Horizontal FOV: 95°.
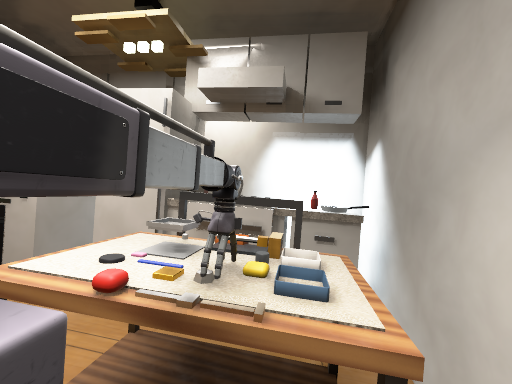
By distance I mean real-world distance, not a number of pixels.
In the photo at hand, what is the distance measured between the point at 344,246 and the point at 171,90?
2.05 meters

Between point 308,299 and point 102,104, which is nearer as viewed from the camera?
point 102,104

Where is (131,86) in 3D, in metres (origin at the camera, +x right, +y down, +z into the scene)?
(-1.842, -1.561, 3.471)

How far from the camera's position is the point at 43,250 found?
84.21 inches

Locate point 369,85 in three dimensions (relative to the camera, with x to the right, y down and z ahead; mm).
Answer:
(1389, -1303, 2872)

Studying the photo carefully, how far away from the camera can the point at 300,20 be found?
2555 mm

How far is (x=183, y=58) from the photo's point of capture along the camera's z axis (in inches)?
102.53

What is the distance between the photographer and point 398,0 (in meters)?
2.18

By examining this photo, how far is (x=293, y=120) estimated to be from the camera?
259.1 centimetres

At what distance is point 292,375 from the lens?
3.098 ft

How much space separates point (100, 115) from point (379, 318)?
59.9cm

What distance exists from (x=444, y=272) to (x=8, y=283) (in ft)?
5.60

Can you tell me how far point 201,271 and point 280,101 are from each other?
2.10m

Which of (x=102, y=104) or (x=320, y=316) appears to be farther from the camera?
(x=320, y=316)

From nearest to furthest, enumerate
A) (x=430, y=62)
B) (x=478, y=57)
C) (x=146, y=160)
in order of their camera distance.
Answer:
(x=146, y=160) → (x=478, y=57) → (x=430, y=62)

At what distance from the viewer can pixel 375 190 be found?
95.76 inches

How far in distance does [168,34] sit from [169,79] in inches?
46.55

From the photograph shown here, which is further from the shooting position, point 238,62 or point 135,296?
point 238,62

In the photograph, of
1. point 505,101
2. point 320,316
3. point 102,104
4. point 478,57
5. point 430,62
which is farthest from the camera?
point 430,62

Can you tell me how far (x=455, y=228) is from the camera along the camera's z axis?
1163 mm

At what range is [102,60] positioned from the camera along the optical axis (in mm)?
3563

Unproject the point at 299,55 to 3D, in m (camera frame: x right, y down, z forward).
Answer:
(0.433, -1.359, 2.337)

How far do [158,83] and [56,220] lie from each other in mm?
2227
